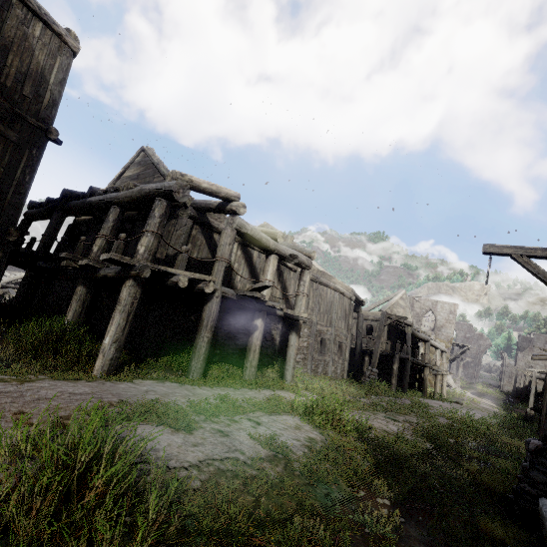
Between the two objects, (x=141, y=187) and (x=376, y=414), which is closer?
(x=141, y=187)

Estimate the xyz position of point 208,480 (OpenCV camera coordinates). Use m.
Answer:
(-0.73, 2.26, 3.50)

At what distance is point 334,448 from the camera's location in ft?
17.9

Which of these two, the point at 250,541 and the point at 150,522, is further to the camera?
the point at 250,541

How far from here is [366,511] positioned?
3987mm

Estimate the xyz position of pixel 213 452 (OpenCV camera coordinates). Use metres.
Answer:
(-0.79, 2.29, 4.09)

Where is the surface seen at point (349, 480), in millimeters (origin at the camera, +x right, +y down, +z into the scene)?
(1062, 2927, 4620)

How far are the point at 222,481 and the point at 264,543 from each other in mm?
872

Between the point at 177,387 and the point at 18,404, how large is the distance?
2.96 meters

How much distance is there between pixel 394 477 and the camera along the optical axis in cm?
566

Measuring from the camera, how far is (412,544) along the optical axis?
3797 millimetres

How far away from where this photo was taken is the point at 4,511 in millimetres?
2261

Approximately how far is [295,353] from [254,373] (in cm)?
251

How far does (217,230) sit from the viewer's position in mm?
11928

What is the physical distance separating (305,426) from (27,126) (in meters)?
9.84

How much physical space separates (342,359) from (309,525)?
18.0m

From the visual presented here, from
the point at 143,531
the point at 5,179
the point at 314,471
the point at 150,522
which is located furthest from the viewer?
the point at 5,179

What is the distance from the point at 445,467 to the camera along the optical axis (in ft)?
23.4

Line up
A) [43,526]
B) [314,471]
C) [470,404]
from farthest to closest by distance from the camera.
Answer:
1. [470,404]
2. [314,471]
3. [43,526]

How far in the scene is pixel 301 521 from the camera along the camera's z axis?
3.55 metres

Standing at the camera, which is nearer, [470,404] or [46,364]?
[46,364]

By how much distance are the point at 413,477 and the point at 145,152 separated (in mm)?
15072

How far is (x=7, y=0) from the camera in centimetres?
734
